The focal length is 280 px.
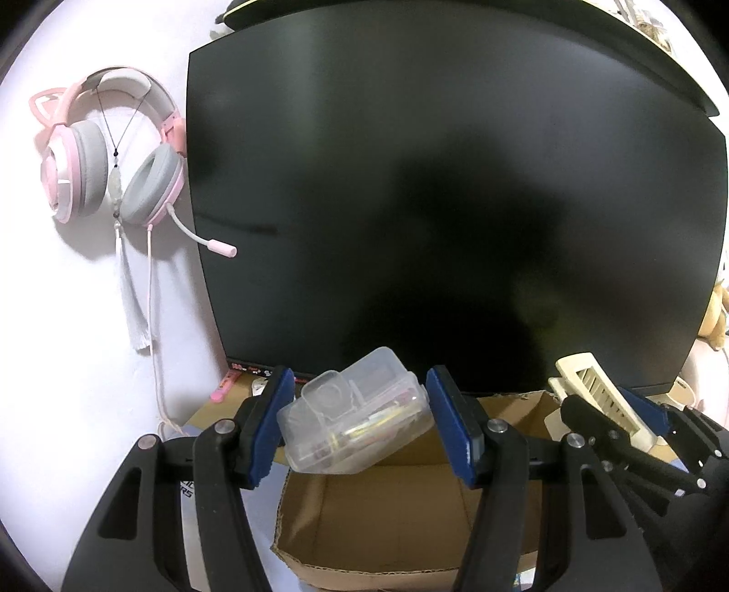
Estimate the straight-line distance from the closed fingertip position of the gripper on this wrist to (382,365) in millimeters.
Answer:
25

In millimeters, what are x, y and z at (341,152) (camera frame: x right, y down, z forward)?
(-14, -105, 182)

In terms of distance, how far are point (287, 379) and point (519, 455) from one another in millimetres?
89

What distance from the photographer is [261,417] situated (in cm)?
8.1

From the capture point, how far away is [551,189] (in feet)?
0.518

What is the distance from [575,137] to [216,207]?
302 mm

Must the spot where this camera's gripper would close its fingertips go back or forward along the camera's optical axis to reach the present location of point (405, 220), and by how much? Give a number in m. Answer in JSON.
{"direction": "forward", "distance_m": 0.065}

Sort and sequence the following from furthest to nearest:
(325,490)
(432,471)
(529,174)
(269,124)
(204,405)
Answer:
(204,405) → (432,471) → (325,490) → (269,124) → (529,174)

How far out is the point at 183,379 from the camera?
35.8 cm

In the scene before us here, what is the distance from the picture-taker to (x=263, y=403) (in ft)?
0.290

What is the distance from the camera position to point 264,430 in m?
0.078

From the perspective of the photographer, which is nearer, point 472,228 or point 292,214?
point 472,228

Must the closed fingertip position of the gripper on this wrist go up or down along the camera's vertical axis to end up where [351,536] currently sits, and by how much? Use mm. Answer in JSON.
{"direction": "down", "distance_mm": 183}

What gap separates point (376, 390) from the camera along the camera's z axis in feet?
0.329

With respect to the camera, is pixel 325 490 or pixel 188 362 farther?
pixel 188 362

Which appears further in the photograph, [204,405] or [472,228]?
[204,405]

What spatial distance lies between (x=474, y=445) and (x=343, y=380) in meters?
0.055

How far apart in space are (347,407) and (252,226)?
0.183 metres

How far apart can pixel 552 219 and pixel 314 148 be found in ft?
0.605

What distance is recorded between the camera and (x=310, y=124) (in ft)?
0.578

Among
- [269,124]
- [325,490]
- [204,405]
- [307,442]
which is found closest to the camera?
[307,442]

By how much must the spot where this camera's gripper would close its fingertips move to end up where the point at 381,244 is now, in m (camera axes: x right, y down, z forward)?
(0.016, -0.076, 0.077)

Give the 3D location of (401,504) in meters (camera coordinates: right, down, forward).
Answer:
(0.041, 0.204, 0.224)

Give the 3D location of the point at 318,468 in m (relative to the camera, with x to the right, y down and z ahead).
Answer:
(-0.015, 0.062, 0.089)

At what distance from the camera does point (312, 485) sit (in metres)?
0.206

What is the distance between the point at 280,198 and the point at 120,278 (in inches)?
8.70

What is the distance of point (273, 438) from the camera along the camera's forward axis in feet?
0.281
